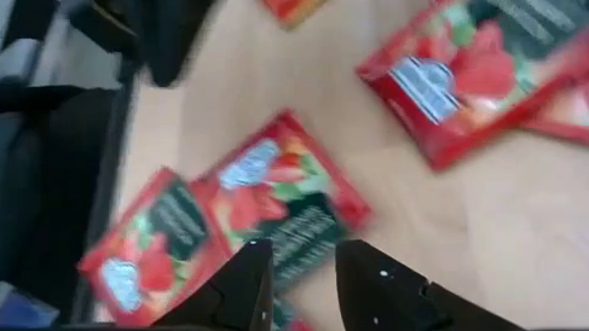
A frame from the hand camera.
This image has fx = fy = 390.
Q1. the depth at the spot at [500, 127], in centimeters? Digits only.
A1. 15.5

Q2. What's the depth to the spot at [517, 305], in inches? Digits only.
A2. 5.2

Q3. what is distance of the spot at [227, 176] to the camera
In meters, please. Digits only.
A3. 0.205

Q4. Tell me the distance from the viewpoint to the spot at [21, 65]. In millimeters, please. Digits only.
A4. 735

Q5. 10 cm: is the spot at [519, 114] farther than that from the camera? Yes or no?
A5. yes

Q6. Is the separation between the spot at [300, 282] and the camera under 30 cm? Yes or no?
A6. yes

